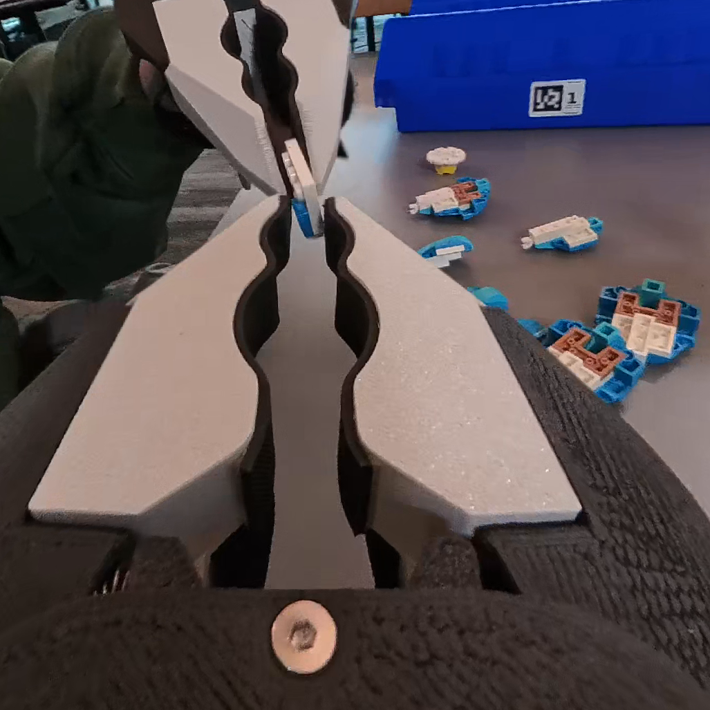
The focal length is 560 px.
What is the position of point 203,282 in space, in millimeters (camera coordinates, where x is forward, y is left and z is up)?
(99, 28, 14)

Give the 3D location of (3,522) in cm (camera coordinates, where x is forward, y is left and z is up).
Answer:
(6.5, 4.1, -1.8)

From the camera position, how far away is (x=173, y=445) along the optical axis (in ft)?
0.242

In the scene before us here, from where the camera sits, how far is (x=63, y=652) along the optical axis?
2.09 inches

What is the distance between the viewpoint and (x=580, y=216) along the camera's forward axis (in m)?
0.354

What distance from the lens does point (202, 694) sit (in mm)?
52

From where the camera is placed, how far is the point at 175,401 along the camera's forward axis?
79 mm

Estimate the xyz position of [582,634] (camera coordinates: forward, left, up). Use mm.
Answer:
(58, -20, -24)

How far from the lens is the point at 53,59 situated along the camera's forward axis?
0.898 feet

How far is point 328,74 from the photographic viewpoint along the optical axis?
15.9 centimetres

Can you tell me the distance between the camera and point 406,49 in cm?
42.3

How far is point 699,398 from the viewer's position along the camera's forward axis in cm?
24.4
